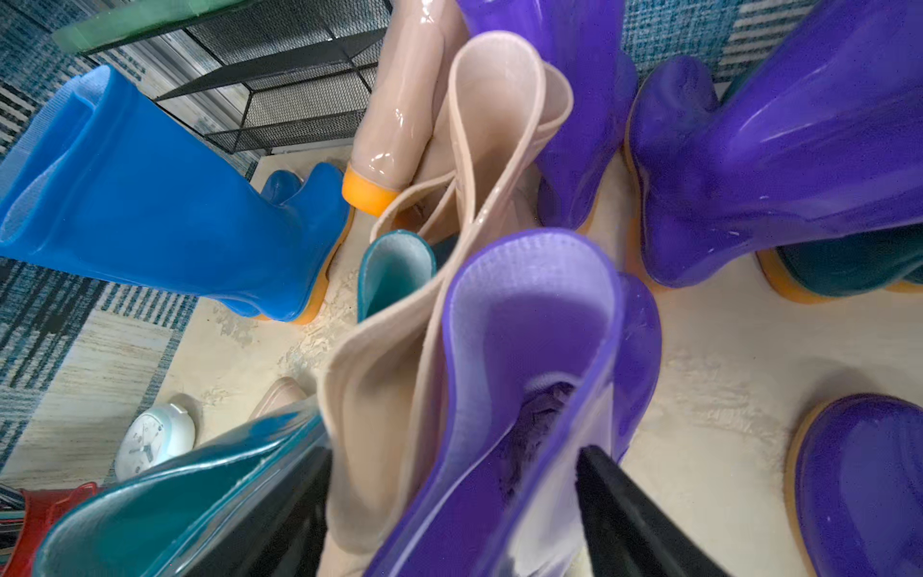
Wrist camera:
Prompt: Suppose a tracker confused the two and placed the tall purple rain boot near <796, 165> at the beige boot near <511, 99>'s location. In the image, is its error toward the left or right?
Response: left

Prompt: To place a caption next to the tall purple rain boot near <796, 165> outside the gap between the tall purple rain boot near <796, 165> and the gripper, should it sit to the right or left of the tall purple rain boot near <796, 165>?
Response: right

